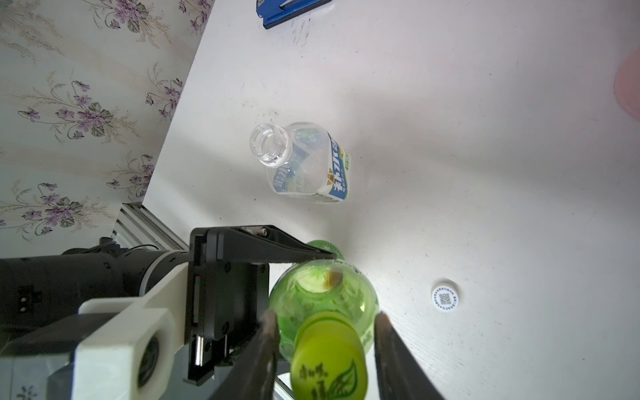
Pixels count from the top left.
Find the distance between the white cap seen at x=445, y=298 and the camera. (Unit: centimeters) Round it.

28 cm.

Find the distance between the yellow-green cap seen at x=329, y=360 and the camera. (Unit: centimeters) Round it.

7 cm.

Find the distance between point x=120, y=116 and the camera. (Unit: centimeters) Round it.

53 cm.

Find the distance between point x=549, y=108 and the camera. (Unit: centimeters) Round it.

26 cm.

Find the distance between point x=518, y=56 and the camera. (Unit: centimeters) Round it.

27 cm.

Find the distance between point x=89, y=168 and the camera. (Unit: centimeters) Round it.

51 cm.

